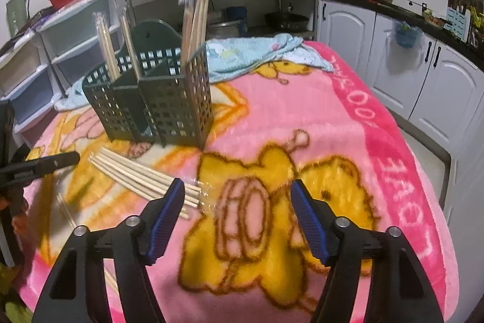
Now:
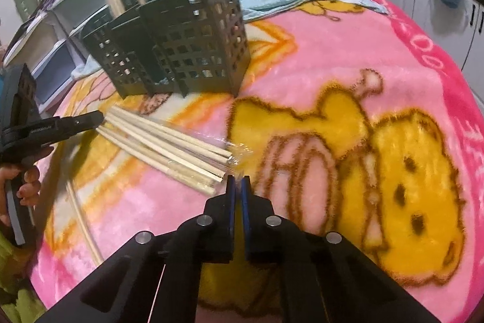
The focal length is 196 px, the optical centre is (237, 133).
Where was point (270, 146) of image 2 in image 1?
[226, 185]
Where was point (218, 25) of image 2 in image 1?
[193, 102]
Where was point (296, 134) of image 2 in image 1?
[243, 177]
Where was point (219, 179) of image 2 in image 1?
[195, 205]
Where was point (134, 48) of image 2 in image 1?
[128, 105]
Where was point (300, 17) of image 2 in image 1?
[256, 81]
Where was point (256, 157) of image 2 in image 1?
[216, 192]
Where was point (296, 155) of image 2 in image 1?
[242, 191]
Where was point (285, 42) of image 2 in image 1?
[240, 106]
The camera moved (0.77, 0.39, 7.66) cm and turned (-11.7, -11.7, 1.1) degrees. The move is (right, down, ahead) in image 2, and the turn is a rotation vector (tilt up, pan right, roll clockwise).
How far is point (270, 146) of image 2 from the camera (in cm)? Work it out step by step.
Same point in image 1: (226, 185)
Lens distortion: small
Corrected for the turn = (226, 185) rotated by (11.7, 11.7, -1.1) degrees = (267, 144)
Parallax in x = 267 - 270 = -3 px, too small to triangulate
Depth ≈ 14.1 cm
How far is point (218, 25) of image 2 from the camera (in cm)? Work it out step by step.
Same point in image 1: (193, 102)
Lens distortion: too large to triangulate
Depth ≈ 12.9 cm
